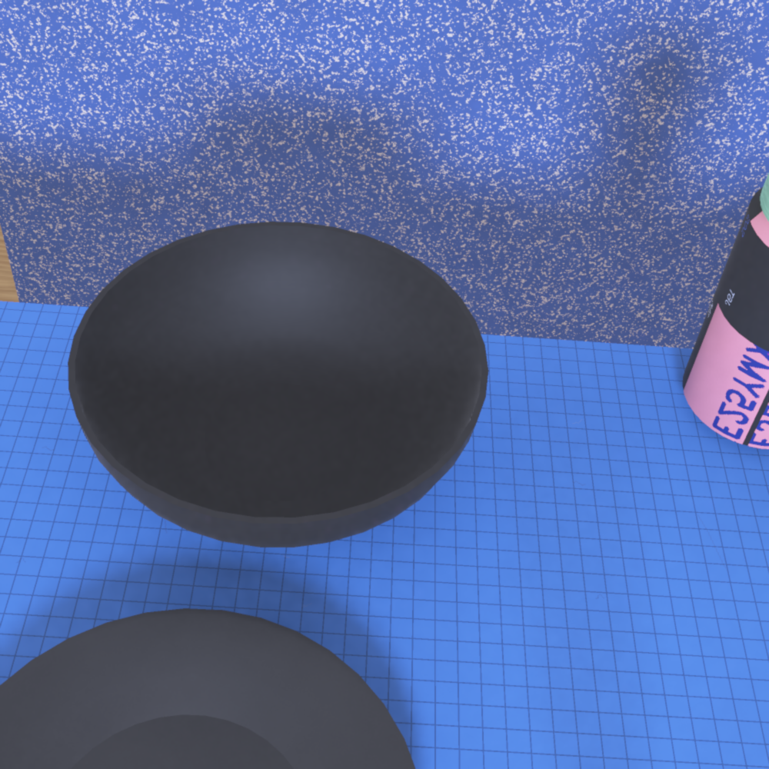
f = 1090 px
Input: The bowl at (277, 382) is how far from the camera (inches)? Number only.
Output: 21.8
Input: Find which of the point at (64, 714) and the point at (680, 577) lies farther from the camera.
Output: point at (680, 577)
Input: distance camera the point at (141, 512)
(Unit: inches) Number only.
Output: 19.7
Input: Could you estimate how far the point at (710, 459) is from the camera (inches)? Number only.
Output: 21.4
Input: Estimate how far the point at (64, 714) lies from the point at (680, 577) in the physical scene. (Unit: inches) Number only.
Output: 10.6
Input: What distance separates the bowl at (277, 382) from the point at (470, 332) (inches)? Number only.
Output: 4.2
Input: Hey, which is nearer the camera, the point at (374, 261) or the point at (610, 6)?
Output: point at (374, 261)
Input: Depth estimate for the point at (470, 332), please. (Unit: inches) Number only.
Output: 20.0
